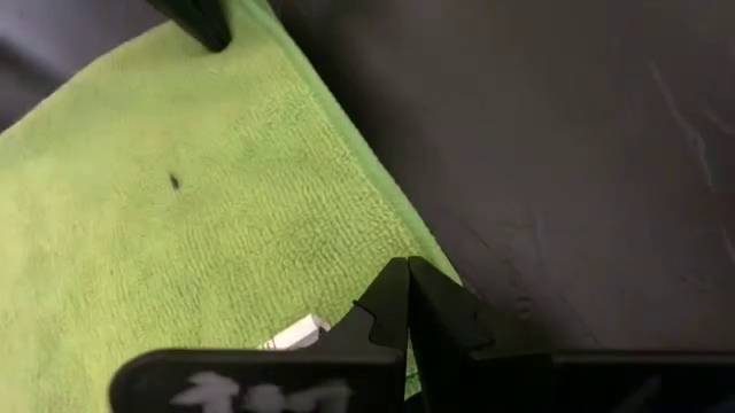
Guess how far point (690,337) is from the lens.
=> Point (690,337) sits about 0.092 metres away.
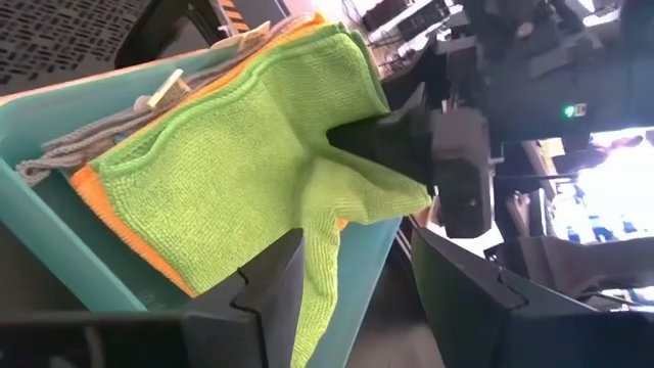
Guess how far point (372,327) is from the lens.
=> Point (372,327) sits about 0.330 metres away.
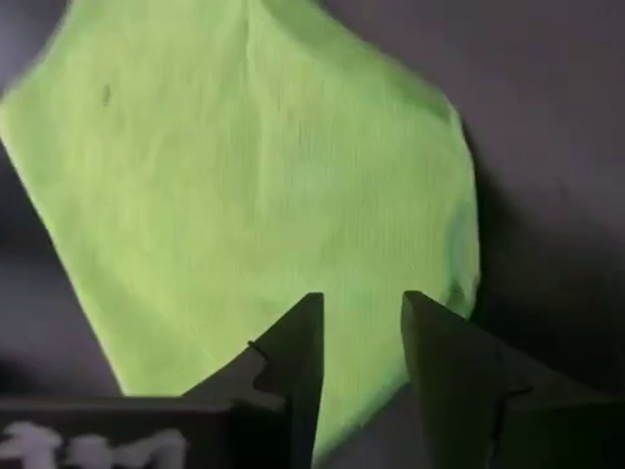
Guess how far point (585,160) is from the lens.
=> Point (585,160) sits about 0.129 metres away.
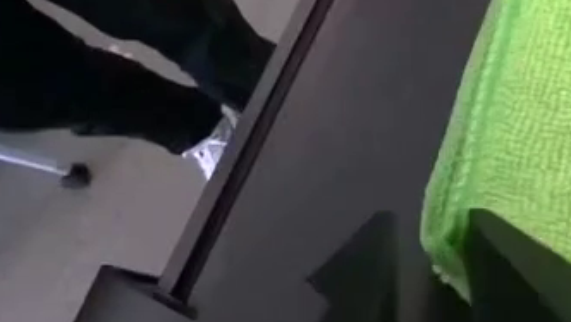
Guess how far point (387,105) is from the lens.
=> Point (387,105) sits about 0.154 metres away.
